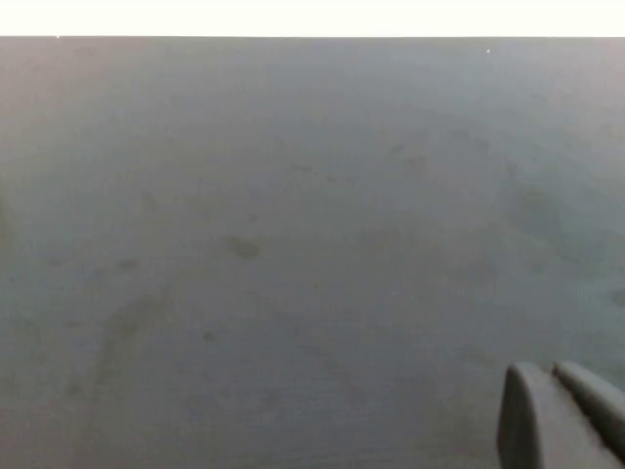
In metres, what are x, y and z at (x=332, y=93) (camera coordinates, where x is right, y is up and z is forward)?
(0.023, 0.120, 0.476)

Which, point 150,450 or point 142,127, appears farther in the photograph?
point 142,127

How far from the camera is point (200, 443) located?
0.799 feet

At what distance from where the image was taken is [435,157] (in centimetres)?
42.0

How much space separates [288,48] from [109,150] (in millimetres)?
216

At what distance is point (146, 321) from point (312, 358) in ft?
0.269

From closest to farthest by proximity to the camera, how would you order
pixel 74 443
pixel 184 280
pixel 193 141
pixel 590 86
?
pixel 74 443
pixel 184 280
pixel 193 141
pixel 590 86

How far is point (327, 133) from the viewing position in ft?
1.411

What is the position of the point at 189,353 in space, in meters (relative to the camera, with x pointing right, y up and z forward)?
(-0.053, -0.053, 0.276)

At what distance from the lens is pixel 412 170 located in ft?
1.329

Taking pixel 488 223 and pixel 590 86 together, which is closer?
pixel 488 223

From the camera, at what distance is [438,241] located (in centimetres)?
35.2

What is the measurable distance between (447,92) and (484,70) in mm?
64

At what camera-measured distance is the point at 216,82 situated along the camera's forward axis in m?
0.471

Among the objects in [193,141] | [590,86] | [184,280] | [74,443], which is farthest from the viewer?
[590,86]

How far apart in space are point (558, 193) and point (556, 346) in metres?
0.139

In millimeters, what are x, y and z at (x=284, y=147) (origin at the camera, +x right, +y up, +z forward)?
(-14, 66, 411)

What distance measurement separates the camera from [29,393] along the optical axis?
0.252 meters

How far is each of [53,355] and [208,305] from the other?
74mm

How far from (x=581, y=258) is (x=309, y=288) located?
16.9cm

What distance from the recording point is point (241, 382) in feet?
0.874

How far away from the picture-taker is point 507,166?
0.420m

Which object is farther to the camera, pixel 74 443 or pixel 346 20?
pixel 346 20
